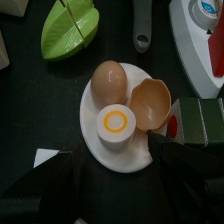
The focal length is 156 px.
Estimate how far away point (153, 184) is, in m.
0.168
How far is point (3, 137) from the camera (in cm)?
17.1
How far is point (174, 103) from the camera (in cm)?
16.6
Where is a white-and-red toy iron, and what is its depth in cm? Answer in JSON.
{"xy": [199, 19], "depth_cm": 20.4}
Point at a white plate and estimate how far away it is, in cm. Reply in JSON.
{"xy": [96, 154], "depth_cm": 16.4}
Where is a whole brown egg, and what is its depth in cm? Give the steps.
Location: (108, 81)
Edge pixels: (91, 84), (126, 84)
Span in the image = 126 - 91 = 35 px
Actual span: about 3.7 cm
Distance from the camera = focal length * actual span / span in the image = 156 * 3.7 / 35 = 16.5 cm
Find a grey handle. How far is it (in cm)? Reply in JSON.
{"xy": [139, 29], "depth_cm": 17.5}
